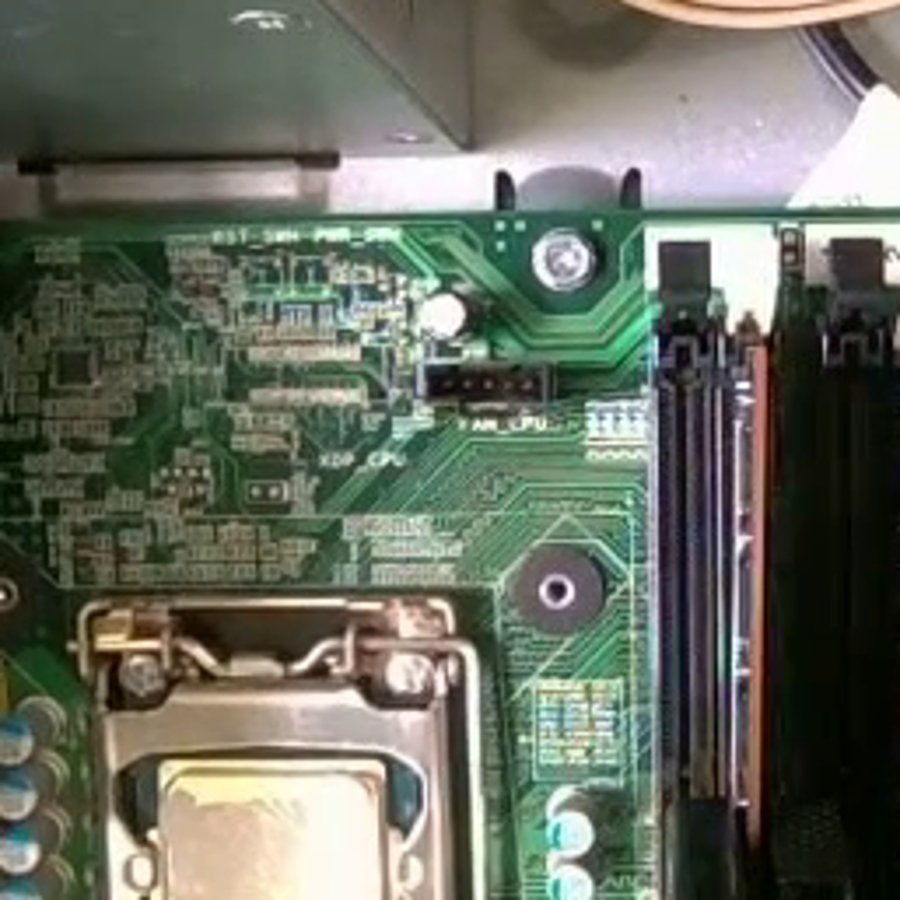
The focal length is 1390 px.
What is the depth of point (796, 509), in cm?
16.1
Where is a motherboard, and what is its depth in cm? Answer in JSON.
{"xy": [71, 635], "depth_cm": 18.6}
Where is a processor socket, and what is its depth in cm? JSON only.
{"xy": [288, 772], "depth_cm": 18.2}
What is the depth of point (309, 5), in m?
0.108
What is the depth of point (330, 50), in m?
0.124
